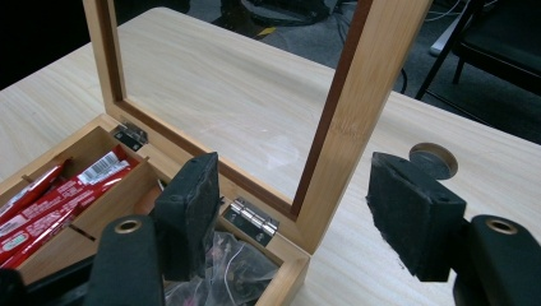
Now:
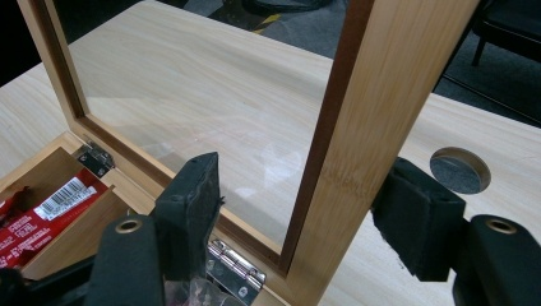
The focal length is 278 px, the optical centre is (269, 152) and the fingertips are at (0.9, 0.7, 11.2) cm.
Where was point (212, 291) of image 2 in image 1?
[232, 241]
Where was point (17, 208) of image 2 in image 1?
[62, 175]
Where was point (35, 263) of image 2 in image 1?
[83, 217]
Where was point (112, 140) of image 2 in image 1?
[149, 120]
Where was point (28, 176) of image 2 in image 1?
[72, 148]
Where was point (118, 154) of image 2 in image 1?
[153, 131]
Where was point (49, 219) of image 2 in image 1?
[91, 184]
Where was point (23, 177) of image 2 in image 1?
[68, 149]
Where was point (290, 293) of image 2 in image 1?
[298, 234]
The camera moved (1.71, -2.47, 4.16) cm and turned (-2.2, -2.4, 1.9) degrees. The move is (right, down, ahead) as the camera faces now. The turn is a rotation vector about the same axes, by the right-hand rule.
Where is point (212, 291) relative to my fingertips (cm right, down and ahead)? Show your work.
Same point in image 1: (232, 241)
Lens distortion: small
Corrected for the turn = (232, 241) rotated by (2.2, 2.4, -1.9) degrees = (247, 230)
Shift in y = 230 - 291 = -61 px
Pixels from centre = 230 - 152 = 78 px
Depth = (focal length · move down - pixels from centre · move ahead) / shift = (278 · (-2.47) - 78 · 4.16) / (-61) = (-686.66 - 324.48) / (-61) = -1011.14 / (-61) = 16.6 cm
Right of the camera = (x - centre x) · depth / focal length = (212 - 269) · 16.6 / 278 = -3.4 cm
Down from the camera = (y - centre y) · depth / focal length = (291 - 152) · 16.6 / 278 = 8.3 cm
Offset = (right, down, depth) - fingertips = (-3.4, 8.3, 16.6) - (0.9, 0.7, 11.2) = (-4.3, 7.6, 5.4) cm
If I closed now, would that point be between the fingertips? no
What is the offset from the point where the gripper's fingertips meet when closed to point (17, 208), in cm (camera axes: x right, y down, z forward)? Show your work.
Same point in image 1: (62, 175)
Lens distortion: small
Corrected for the turn = (62, 175) rotated by (2.2, 2.4, -1.9) degrees = (81, 170)
Shift in x = 81 - 17 = 64 px
Pixels from centre = 81 - 269 = -188 px
Depth = (focal length · move right - pixels from centre · move ahead) / shift = (278 · 1.71 - (-188) · 4.16) / 64 = (475.38 - (-782.08)) / 64 = 1257.46 / 64 = 19.6 cm
Right of the camera ≈ -18.0 cm
Down from the camera ≈ 4.0 cm
Offset = (right, down, depth) - fingertips = (-18.0, 4.0, 19.6) - (0.9, 0.7, 11.2) = (-18.9, 3.3, 8.4) cm
If I closed now, would that point be between the fingertips? no
